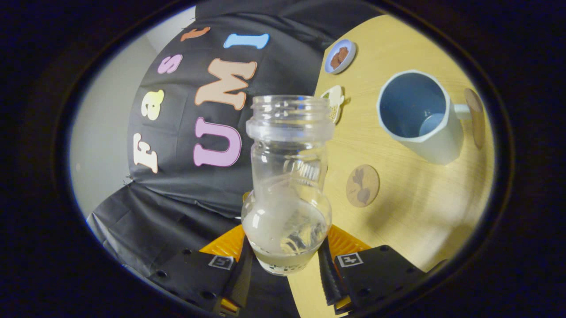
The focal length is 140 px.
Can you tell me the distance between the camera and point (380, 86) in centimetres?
22.9

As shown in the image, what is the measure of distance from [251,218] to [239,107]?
2.507 ft

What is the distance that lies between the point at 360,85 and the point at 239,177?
797mm

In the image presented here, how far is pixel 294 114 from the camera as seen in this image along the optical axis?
0.198ft

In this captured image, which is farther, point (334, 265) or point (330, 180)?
point (330, 180)

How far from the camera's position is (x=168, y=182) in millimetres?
761

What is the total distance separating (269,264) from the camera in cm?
9.4

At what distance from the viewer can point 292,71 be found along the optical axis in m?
0.649

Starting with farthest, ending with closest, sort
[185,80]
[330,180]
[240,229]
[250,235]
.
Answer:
[185,80], [330,180], [240,229], [250,235]

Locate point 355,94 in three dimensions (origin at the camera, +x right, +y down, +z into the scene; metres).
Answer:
(0.194, -0.230, 0.334)

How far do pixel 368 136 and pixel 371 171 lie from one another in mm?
90

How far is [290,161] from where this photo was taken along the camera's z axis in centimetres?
7.0

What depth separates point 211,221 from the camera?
0.720m

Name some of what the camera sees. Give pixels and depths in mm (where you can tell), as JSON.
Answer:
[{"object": "open bottle", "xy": [287, 185], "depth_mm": 76}, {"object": "bench", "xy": [420, 212]}, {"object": "coaster", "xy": [362, 185], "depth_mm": 253}, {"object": "cup", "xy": [420, 117]}]

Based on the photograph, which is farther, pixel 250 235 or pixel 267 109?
pixel 250 235

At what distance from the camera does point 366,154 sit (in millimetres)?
264

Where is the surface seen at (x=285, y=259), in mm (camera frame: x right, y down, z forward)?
(-1, 79, 83)
